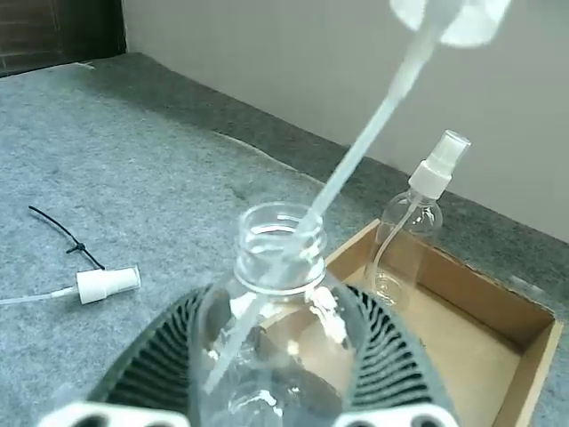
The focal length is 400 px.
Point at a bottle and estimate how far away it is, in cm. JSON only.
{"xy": [412, 218], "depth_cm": 27.9}
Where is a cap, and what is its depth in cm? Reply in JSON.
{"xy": [431, 177], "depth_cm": 25.9}
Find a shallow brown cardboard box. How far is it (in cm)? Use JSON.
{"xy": [491, 342], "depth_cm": 31.2}
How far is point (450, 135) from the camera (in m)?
0.252
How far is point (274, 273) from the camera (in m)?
0.096
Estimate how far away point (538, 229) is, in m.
0.439
